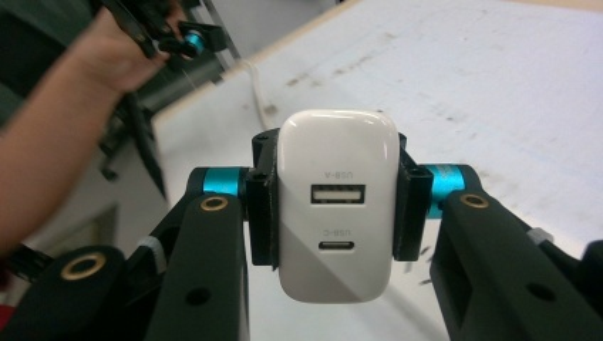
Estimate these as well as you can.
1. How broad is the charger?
1.3 in
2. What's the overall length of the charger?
2.3 in
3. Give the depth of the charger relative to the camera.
3.6 in
